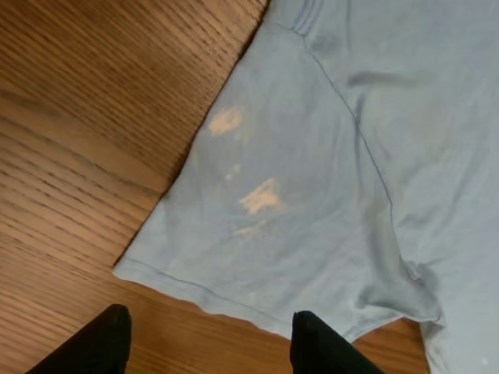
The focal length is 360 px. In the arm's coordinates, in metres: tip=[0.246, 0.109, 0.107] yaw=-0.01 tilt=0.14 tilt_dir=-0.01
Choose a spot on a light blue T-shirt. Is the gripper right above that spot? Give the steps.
Light blue T-shirt: at (359, 208)
Going straight down, the gripper lands at: (183, 166)
Offset right in the picture: about 0.113 m
Offset up in the picture: about -0.035 m
Picture right, in the arm's axes = (cos(yaw), sin(yaw)) = (cos(-0.01), sin(-0.01)) = (1.000, -0.010)
Picture up, in the arm's axes = (-sin(yaw), cos(yaw)) = (0.010, 1.000)
Move = offset right * picture right + offset up * picture up = 0.113 * (1.000, -0.010) + (-0.035) * (0.010, 1.000) = (0.113, -0.036) m
New position = tip + move = (0.246, 0.109) + (0.113, -0.036) = (0.359, 0.073) m
Distance to move = sqrt(0.113^2 + (-0.036)^2) = 0.119 m
Lined up (within 0.02 m)? 0.119 >= 0.02, so no
